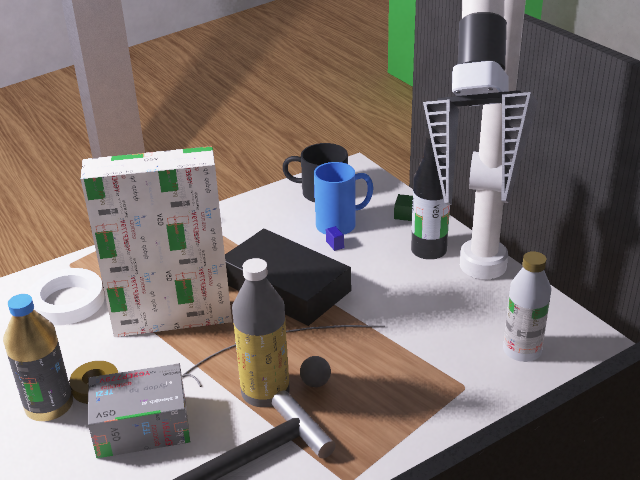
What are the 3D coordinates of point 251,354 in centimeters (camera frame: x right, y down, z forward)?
(-8.8, 14.7, 114.1)

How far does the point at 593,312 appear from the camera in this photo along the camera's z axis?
153.9 centimetres

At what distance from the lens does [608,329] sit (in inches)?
51.37

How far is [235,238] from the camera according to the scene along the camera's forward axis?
152.5 cm

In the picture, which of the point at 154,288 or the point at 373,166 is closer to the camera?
the point at 154,288

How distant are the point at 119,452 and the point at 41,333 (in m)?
0.181

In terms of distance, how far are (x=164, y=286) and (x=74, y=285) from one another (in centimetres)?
21.9

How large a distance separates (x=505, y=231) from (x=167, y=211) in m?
0.724

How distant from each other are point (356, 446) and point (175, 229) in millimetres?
385

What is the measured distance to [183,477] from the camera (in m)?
1.066

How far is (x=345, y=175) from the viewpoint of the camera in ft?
5.001

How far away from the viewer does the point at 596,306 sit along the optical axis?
152.8 cm

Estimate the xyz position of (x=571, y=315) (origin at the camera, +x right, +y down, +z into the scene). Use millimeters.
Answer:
(378, 113, 1333)

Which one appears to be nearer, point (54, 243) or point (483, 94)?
point (483, 94)

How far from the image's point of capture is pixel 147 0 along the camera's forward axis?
4.180 m

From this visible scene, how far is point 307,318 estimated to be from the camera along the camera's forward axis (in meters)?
1.320

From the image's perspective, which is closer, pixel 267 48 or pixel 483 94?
pixel 483 94
